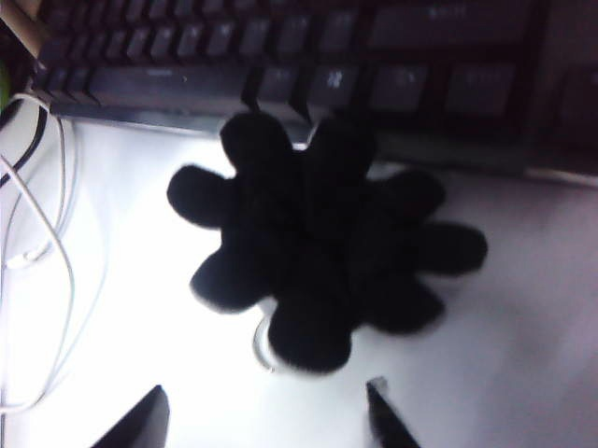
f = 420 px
how far left right up down to get on the keyboard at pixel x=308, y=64
Give it in cm. -> 0.8cm right, then 5.1cm up
Is the octopus beyond where the jaws end up after a 2cm advance along their pointing direction? -> yes
pointing at the octopus: required horizontal and vertical move
Give it in cm. -> 1.2cm right, then 1.0cm up
how much further does the gripper need to advance to be level with the keyboard
Give it in cm. -> 9.5cm
